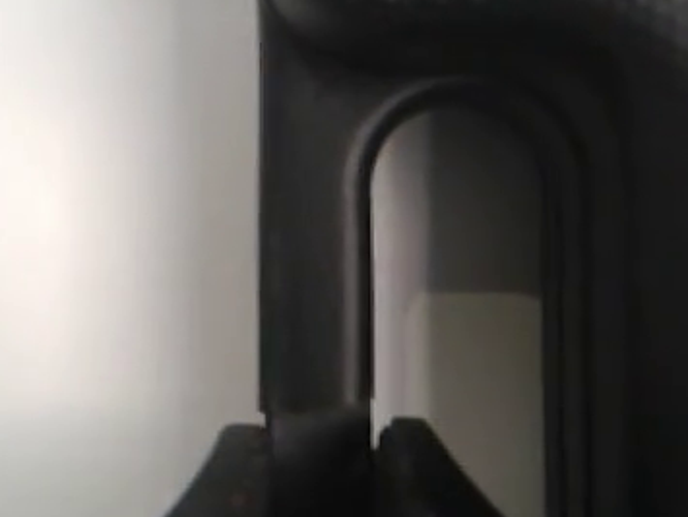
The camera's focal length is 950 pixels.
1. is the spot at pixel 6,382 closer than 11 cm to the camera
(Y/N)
N
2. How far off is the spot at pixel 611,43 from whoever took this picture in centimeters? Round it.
Approximately 10 cm
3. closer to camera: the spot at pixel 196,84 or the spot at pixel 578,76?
The spot at pixel 578,76
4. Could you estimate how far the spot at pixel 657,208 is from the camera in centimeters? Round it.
Approximately 10 cm
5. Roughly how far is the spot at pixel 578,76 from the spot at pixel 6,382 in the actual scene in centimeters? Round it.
Approximately 10 cm
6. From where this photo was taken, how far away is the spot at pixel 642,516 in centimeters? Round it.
Approximately 10 cm
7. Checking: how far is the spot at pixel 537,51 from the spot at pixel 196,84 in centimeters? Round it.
Approximately 6 cm
